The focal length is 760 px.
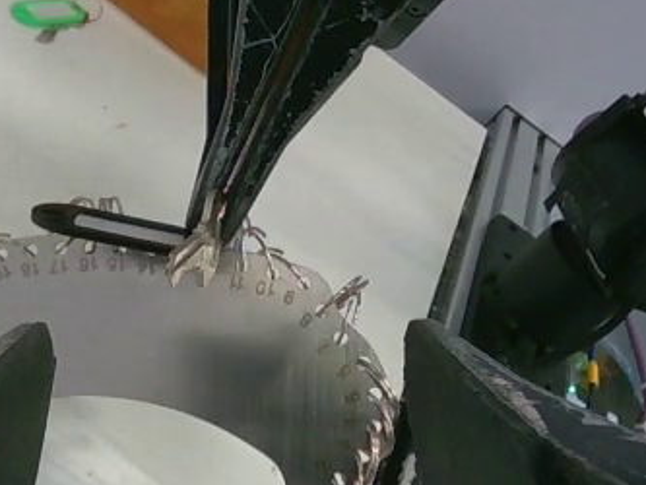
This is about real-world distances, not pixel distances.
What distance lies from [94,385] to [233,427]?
0.04m

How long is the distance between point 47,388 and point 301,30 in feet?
0.33

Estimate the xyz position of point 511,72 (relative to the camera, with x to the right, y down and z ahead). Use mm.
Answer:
(174, -159, 732)

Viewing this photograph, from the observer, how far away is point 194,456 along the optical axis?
0.30 meters

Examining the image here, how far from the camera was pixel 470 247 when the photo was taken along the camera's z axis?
530 millimetres

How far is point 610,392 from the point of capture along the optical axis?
508mm

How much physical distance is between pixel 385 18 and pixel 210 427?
199 millimetres

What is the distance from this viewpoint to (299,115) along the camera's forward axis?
0.19 metres

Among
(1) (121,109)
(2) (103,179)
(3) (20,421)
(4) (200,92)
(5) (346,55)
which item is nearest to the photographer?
(3) (20,421)

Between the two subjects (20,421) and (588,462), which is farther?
(20,421)

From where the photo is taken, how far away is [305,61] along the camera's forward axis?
18.4 cm

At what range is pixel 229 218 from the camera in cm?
20.6

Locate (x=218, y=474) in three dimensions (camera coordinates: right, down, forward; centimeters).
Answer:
(-4.3, 9.4, 30.4)

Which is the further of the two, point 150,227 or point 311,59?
point 150,227

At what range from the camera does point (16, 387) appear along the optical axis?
11.8 cm

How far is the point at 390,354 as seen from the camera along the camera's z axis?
0.42 metres

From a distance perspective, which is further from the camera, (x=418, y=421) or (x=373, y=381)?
(x=373, y=381)

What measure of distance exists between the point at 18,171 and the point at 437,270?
268 millimetres

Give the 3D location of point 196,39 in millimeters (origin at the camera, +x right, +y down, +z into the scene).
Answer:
(-82, -131, 484)

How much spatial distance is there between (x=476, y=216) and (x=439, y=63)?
235 mm

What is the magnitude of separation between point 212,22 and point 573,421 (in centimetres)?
16.9

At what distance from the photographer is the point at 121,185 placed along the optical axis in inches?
15.08

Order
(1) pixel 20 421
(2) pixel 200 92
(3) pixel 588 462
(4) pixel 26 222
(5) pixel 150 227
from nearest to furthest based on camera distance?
(3) pixel 588 462, (1) pixel 20 421, (5) pixel 150 227, (4) pixel 26 222, (2) pixel 200 92
